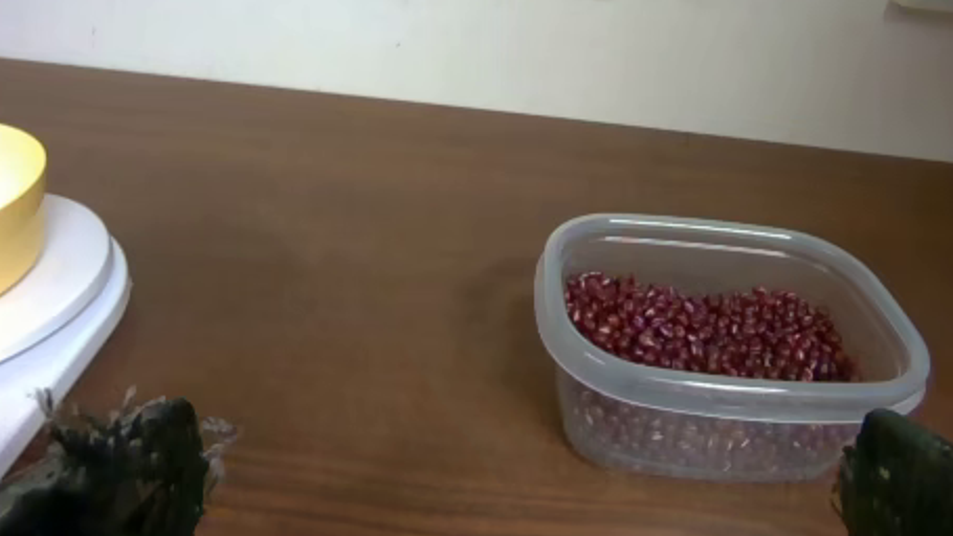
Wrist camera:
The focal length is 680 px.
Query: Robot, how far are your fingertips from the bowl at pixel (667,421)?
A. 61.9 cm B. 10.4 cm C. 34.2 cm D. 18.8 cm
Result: D
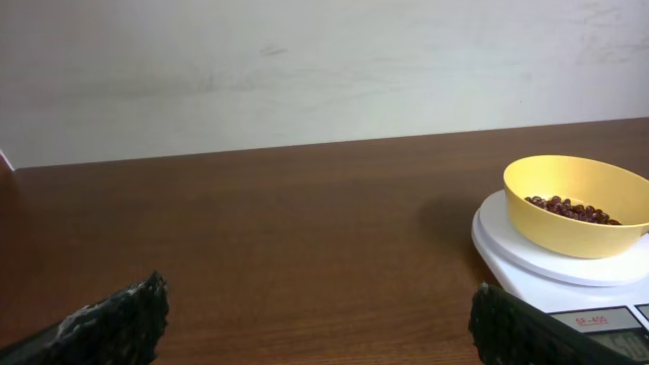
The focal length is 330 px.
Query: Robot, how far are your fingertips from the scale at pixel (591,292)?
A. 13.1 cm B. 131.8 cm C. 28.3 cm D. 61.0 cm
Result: C
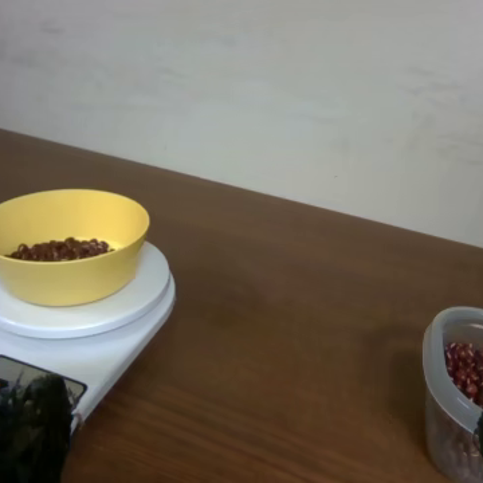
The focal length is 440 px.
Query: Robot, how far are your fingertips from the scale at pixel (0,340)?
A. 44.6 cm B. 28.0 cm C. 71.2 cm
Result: B
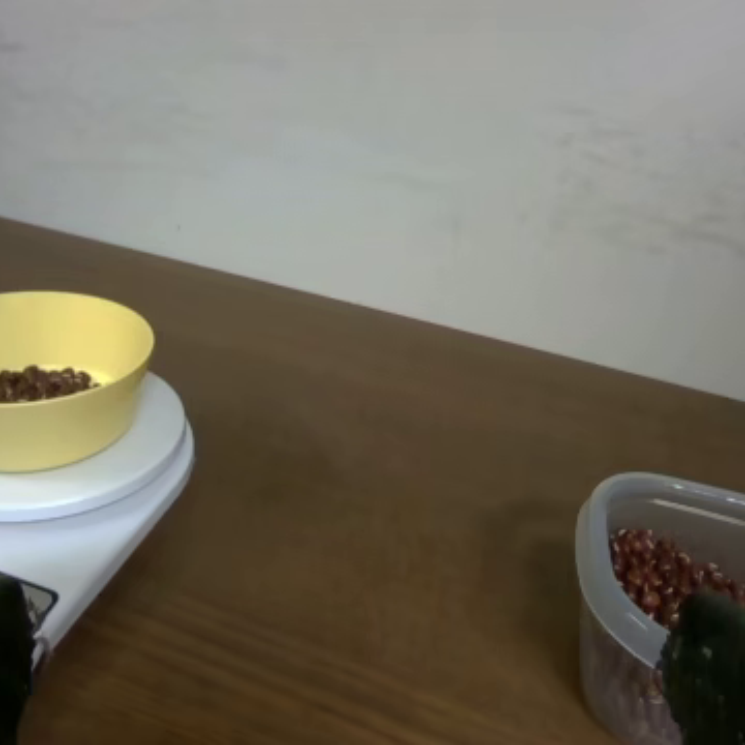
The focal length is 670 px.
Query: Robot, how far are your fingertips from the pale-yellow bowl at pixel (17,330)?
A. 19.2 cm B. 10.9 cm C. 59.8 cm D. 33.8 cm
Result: D
